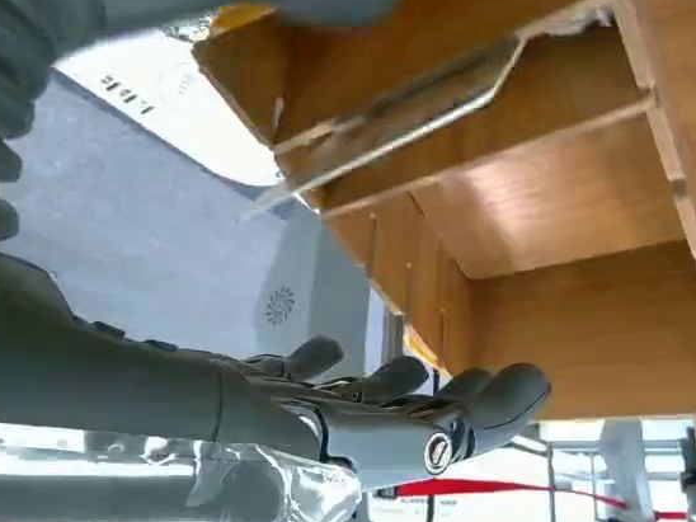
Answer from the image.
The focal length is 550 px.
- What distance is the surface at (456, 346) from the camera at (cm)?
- 22.0 centimeters
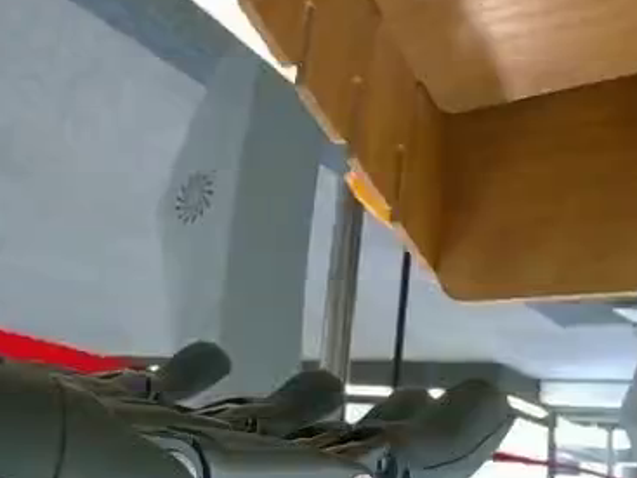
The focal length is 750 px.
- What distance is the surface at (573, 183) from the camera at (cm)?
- 20.8 centimeters
